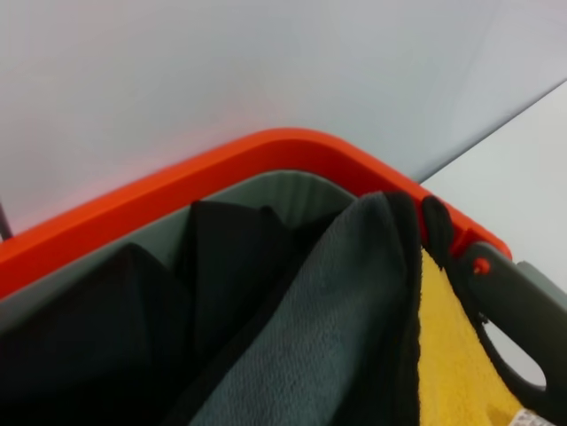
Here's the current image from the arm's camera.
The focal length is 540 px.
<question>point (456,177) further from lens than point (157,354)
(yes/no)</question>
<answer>Yes.</answer>
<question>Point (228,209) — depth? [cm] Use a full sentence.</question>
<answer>The distance between the camera and point (228,209) comes out to 27.7 centimeters.</answer>
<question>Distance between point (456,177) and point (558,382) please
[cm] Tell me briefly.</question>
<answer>As the crow flies, point (456,177) to point (558,382) is 35.1 centimeters.</answer>
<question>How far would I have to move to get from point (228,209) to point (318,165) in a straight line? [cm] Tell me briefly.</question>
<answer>Between point (228,209) and point (318,165), the distance is 5.4 centimeters.</answer>
